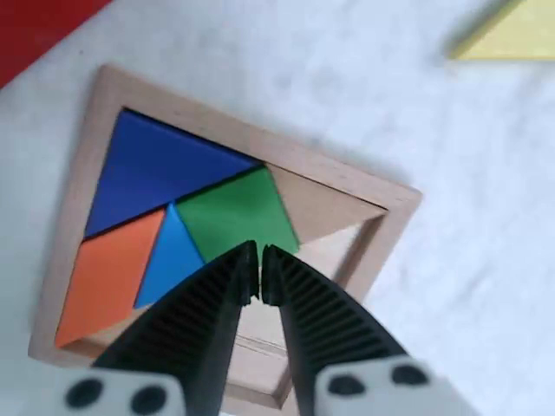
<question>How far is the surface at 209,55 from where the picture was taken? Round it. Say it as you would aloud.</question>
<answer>Fourteen centimetres</answer>
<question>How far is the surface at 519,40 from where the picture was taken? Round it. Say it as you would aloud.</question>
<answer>Thirteen centimetres</answer>
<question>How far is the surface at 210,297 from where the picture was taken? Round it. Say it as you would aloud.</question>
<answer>Ten centimetres</answer>
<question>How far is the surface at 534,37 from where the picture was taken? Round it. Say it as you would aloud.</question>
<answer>Thirteen centimetres</answer>
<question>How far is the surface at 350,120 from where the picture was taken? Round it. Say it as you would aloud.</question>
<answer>Fifteen centimetres</answer>
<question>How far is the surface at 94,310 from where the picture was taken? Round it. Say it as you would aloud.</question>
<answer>Sixteen centimetres</answer>
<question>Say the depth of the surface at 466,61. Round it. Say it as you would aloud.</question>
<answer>Fourteen centimetres</answer>
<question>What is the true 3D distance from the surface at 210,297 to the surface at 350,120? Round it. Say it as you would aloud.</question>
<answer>Eight centimetres</answer>
